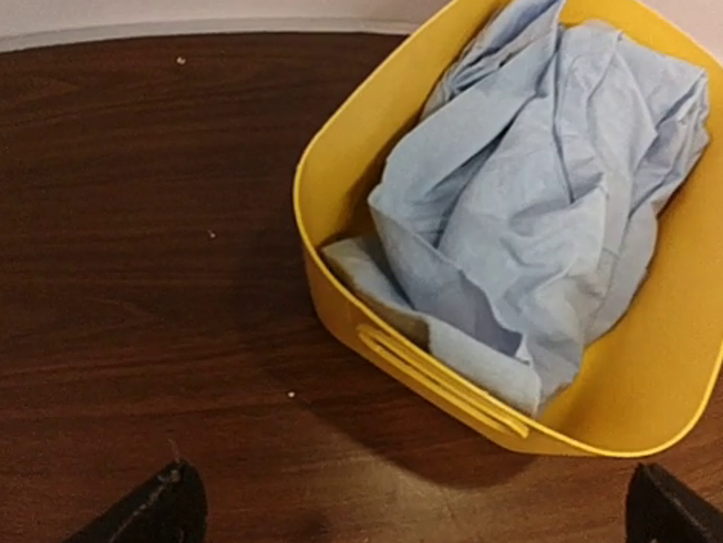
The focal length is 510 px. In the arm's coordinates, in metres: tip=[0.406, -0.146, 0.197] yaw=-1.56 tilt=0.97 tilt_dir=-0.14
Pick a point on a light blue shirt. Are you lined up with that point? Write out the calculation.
Light blue shirt: at (535, 201)
Going straight down, the gripper lands at: (339, 501)
Error right in the image ≈ 0.103 m
Error up in the image ≈ 0.171 m
Image right, in the arm's axes = (cos(yaw), sin(yaw)) = (cos(-1.56), sin(-1.56)) = (0.011, -1.000)
Image up, in the arm's axes = (-sin(yaw), cos(yaw)) = (1.000, 0.011)
Move = error right × image right + error up × image up = 0.103 × (0.011, -1.000) + 0.171 × (1.000, 0.011) = (0.172, -0.101) m
Target = tip + move = (0.406, -0.146) + (0.172, -0.101) = (0.578, -0.247) m
Length of the move = √(0.172² + (-0.101)²) = 0.199 m
Lined up (within 0.02 m)? 0.199 ≥ 0.02, so no
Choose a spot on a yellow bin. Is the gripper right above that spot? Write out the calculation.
Yellow bin: at (308, 177)
Going straight down, the gripper lands at: (339, 501)
Error right in the image ≈ -0.031 m
Error up in the image ≈ 0.127 m
Image right, in the arm's axes = (cos(yaw), sin(yaw)) = (cos(-1.56), sin(-1.56)) = (0.011, -1.000)
Image up, in the arm's axes = (-sin(yaw), cos(yaw)) = (1.000, 0.011)
Move = error right × image right + error up × image up = -0.031 × (0.011, -1.000) + 0.127 × (1.000, 0.011) = (0.127, 0.032) m
Target = tip + move = (0.406, -0.146) + (0.127, 0.032) = (0.533, -0.114) m
Length of the move = √(0.127² + 0.032²) = 0.131 m
Lined up (within 0.02 m)? 0.131 ≥ 0.02, so no
